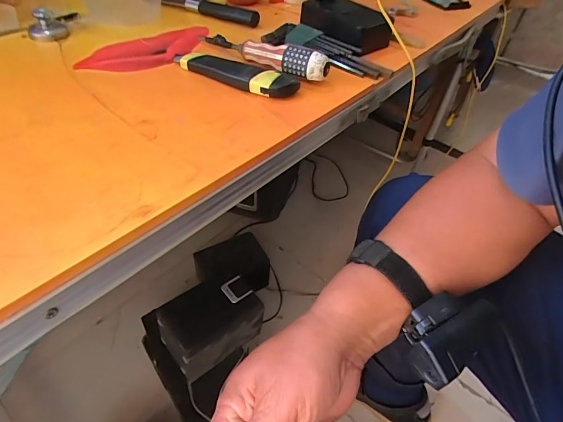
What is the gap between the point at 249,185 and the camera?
0.34 m

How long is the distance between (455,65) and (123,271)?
2.728 feet

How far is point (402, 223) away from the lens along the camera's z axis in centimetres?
30.2

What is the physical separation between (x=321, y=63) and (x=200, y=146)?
17.3 cm

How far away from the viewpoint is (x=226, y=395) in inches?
9.43

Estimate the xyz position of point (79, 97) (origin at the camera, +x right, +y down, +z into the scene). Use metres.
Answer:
(-0.203, -0.115, 0.363)

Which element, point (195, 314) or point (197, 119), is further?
point (195, 314)

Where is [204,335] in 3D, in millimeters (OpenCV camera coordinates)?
(-110, 178, 516)

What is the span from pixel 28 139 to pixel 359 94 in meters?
0.34

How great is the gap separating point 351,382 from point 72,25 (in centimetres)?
53.2

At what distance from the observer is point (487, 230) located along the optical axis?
0.28 meters

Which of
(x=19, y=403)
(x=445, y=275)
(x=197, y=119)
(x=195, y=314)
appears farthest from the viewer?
(x=19, y=403)

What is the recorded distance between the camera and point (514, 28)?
146.9 centimetres

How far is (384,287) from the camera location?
0.27m

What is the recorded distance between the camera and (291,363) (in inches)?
9.08

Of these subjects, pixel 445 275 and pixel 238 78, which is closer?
pixel 445 275

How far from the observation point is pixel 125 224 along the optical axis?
250 mm

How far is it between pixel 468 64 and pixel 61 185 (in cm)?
86.9

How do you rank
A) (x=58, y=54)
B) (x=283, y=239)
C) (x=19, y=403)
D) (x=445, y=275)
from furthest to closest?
(x=283, y=239), (x=19, y=403), (x=58, y=54), (x=445, y=275)

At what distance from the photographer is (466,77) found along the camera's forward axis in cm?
86.5

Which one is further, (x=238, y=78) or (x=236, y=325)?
(x=236, y=325)

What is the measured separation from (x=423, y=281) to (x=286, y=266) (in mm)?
713

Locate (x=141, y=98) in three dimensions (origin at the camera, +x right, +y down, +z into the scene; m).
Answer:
(-0.143, -0.115, 0.370)
